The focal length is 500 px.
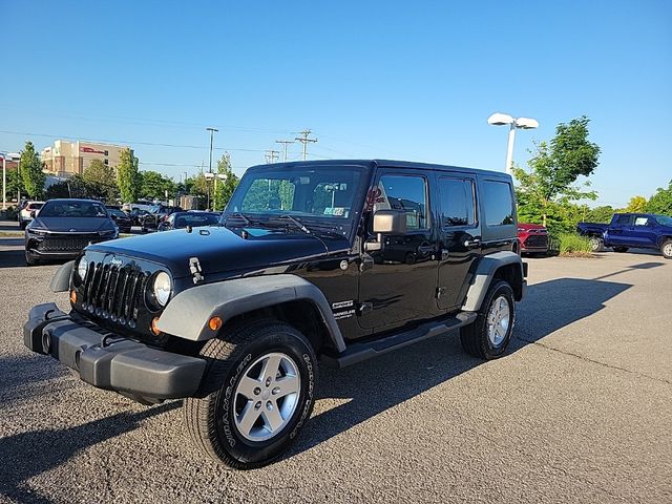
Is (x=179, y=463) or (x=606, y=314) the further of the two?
(x=606, y=314)

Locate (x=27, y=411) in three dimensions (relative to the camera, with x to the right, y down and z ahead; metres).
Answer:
(-2.22, 1.14, 3.62)

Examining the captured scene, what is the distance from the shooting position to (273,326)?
3.07 metres

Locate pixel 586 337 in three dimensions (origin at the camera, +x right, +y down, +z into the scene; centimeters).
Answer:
(333, 114, 670)

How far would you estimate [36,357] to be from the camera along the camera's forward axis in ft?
15.8

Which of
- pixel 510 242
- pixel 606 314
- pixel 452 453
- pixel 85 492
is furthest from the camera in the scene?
pixel 606 314

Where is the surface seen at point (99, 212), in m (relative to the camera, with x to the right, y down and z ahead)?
(-5.72, -0.95, 12.16)

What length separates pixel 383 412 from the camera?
12.9ft

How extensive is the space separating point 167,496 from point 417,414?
1.97 meters

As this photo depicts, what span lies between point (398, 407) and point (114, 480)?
2113 mm

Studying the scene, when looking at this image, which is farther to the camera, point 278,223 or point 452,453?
point 278,223

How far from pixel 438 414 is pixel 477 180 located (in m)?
2.59

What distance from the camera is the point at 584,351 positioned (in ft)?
19.8

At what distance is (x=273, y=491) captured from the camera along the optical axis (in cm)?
280

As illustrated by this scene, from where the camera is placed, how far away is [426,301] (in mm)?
4570

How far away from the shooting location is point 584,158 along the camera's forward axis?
21938 mm

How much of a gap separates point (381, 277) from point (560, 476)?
178cm

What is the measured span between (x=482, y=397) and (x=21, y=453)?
3440mm

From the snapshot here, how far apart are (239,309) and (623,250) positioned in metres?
25.8

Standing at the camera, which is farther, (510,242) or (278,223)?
(510,242)

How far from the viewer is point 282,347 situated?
308 centimetres

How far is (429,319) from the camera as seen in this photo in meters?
4.70

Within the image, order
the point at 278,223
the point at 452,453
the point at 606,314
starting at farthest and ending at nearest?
the point at 606,314, the point at 278,223, the point at 452,453
